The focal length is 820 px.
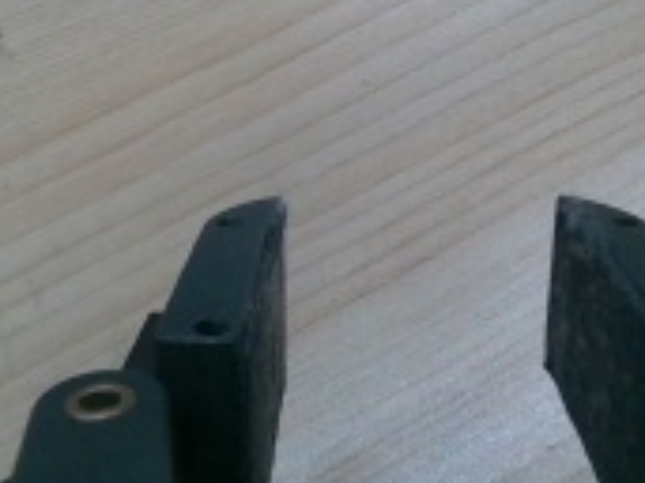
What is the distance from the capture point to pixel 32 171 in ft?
0.613

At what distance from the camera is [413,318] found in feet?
0.522

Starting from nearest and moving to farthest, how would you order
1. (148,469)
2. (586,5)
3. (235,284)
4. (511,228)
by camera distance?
(148,469)
(235,284)
(511,228)
(586,5)

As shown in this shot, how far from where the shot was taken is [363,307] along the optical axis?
16.1 centimetres

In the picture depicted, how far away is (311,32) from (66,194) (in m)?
0.071

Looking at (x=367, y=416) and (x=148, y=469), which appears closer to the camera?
(x=148, y=469)

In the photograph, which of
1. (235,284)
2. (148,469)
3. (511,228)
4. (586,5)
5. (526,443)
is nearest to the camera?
(148,469)

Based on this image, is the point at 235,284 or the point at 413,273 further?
the point at 413,273

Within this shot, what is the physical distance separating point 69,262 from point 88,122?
3.8 centimetres

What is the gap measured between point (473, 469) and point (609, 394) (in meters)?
0.060

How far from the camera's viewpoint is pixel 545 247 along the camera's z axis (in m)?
0.164

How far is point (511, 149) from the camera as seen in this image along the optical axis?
0.583ft

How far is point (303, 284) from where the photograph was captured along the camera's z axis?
6.51 inches

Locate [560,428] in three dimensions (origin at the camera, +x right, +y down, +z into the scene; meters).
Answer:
(0.042, 0.033, 0.145)

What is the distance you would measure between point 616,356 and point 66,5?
178mm

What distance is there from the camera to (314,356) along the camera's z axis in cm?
15.7

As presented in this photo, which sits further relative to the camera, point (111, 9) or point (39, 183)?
point (111, 9)

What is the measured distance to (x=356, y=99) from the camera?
0.620 feet

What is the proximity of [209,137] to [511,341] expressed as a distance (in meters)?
0.082

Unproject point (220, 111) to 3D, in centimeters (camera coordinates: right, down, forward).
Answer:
(-2.4, -3.0, 19.1)

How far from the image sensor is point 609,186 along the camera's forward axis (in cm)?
17.1

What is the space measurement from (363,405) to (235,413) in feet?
0.258

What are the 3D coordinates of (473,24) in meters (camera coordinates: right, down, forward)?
(0.037, -0.053, 0.198)
